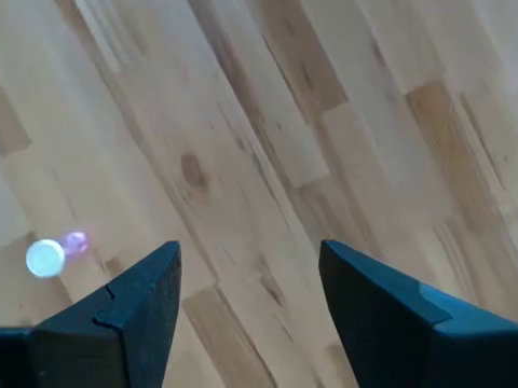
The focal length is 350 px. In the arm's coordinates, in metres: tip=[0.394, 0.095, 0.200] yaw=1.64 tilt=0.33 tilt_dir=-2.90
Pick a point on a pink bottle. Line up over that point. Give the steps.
Pink bottle: at (48, 257)
Where the gripper would land: (248, 208)
Offset right in the image ≈ -0.148 m
Offset up in the image ≈ -0.033 m
Image right, in the arm's axes = (cos(yaw), sin(yaw)) = (cos(1.64), sin(1.64)) = (-0.069, 0.998)
Image up, in the arm's axes = (-sin(yaw), cos(yaw)) = (-0.998, -0.069)
Move = offset right × image right + offset up × image up = -0.148 × (-0.069, 0.998) + (-0.033) × (-0.998, -0.069) = (0.043, -0.145) m
New position = tip + move = (0.394, 0.095) + (0.043, -0.145) = (0.437, -0.050) m
Length of the move = √(0.043² + (-0.145)²) = 0.151 m
Already lined up (within 0.02 m)? 0.151 ≥ 0.02, so no
